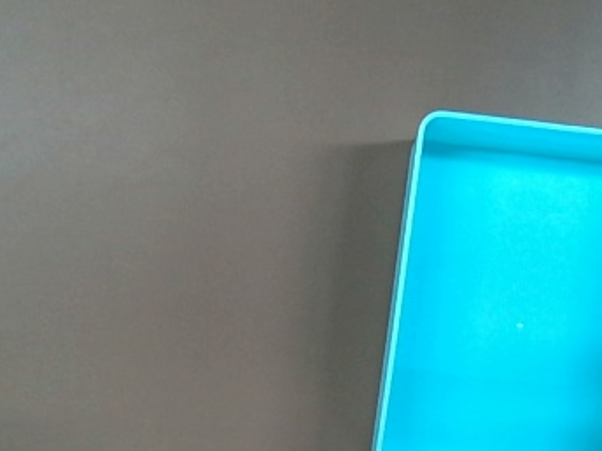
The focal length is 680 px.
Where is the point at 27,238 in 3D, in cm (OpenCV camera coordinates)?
(-23.5, 1.2, 58.4)

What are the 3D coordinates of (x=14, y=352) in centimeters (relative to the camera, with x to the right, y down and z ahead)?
(-25.2, 11.2, 58.9)

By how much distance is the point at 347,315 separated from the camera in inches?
22.82

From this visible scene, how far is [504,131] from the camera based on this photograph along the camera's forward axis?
495mm

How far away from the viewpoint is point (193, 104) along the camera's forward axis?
0.57 m

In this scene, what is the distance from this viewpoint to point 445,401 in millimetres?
581

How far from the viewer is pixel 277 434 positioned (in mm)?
586

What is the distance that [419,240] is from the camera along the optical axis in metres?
0.57

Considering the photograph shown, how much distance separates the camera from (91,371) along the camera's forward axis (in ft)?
1.93

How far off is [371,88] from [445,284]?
17.5 centimetres

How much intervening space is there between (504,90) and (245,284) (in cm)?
26.8

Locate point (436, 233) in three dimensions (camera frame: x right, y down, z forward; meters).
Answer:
(0.115, 0.008, 0.575)

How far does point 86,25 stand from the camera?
0.57m

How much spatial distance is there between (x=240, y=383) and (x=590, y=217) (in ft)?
1.08

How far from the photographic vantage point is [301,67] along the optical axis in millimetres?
572

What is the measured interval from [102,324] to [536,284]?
1.234 feet

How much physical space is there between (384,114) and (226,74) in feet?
0.44

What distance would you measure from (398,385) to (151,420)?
22.1cm
